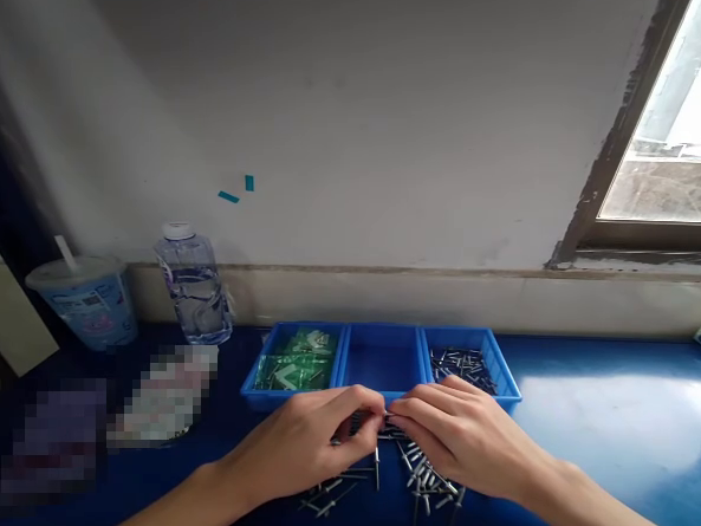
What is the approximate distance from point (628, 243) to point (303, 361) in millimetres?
546

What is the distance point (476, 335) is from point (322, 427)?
0.952 feet

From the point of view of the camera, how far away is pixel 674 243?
56.1cm

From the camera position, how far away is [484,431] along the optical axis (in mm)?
285

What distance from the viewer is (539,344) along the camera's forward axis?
54.8 centimetres

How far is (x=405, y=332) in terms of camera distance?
0.500 m

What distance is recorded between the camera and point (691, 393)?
1.415 ft

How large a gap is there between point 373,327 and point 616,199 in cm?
41.5

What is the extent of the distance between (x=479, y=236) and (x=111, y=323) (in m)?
0.501

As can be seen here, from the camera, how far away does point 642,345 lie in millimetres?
538

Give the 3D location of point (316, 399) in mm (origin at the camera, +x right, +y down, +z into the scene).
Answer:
(-24, 141, 299)

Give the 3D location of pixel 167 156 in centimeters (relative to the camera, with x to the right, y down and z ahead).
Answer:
(-21.5, -16.7, 46.0)

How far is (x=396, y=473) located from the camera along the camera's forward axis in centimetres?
35.0

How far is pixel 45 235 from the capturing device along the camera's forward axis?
52.3 cm

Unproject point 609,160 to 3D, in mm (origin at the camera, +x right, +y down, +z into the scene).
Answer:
(317, -165, 421)

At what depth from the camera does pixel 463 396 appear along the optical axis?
1.032ft

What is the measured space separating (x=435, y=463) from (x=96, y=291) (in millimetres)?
438
